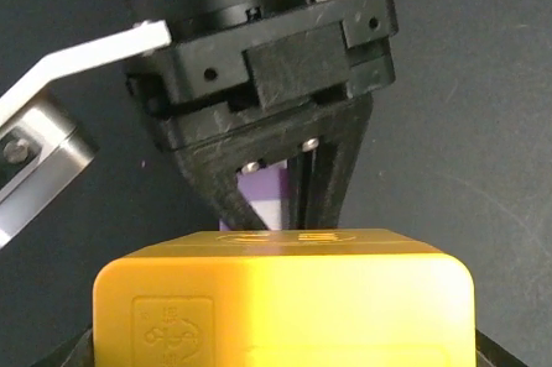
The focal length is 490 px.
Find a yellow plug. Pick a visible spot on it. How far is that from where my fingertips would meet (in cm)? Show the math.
Where the fingertips would meet: pixel (286, 347), depth ≈ 9.6 cm
Yellow plug: pixel (313, 350), depth ≈ 7.2 cm
Forward = object depth - fingertip depth = 7.2 - 9.6 = -2.4 cm
Right of the fingertips ≈ 0.4 cm
Down from the fingertips ≈ -0.8 cm
Total distance = √(forward² + right² + down²) = √((-2.4)² + 0.4² + (-0.8)²) = 2.6 cm
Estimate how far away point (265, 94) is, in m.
0.12
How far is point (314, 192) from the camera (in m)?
0.17
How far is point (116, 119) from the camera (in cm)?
25.2
